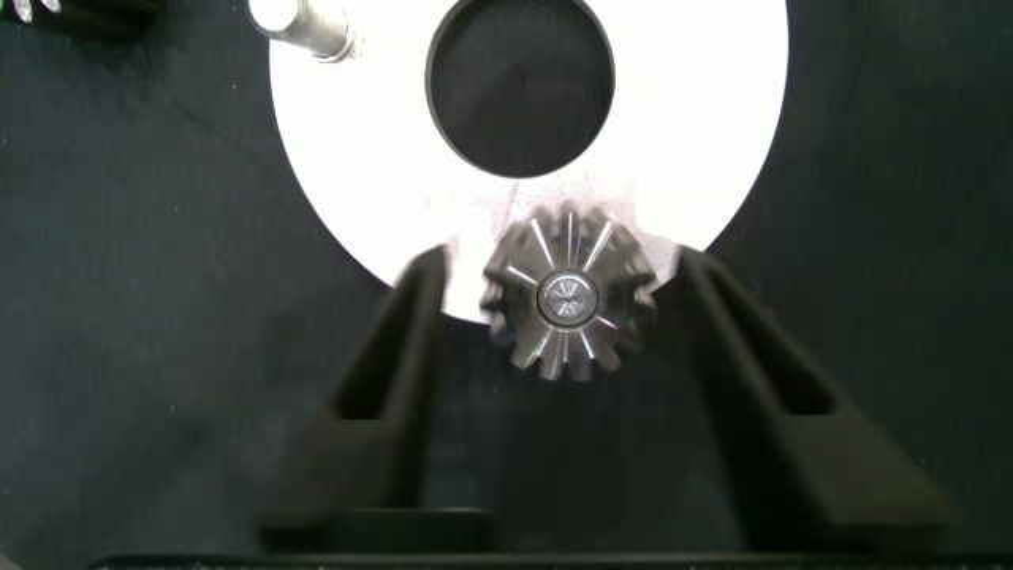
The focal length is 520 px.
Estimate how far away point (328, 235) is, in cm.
15.8
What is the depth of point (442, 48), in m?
0.141
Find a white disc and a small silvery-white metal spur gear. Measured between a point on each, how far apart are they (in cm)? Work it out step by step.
White disc: at (667, 171), depth ≈ 13.8 cm
Small silvery-white metal spur gear: at (567, 301), depth ≈ 11.3 cm
Difference in the image plane ≈ 4.5 cm
Depth difference = 13.8 - 11.3 = 2.5 cm
Straight-line distance = √(difference in the image plane² + depth difference²) = √(4.5² + 2.5²) = 5.1 cm
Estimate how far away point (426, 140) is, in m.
0.143
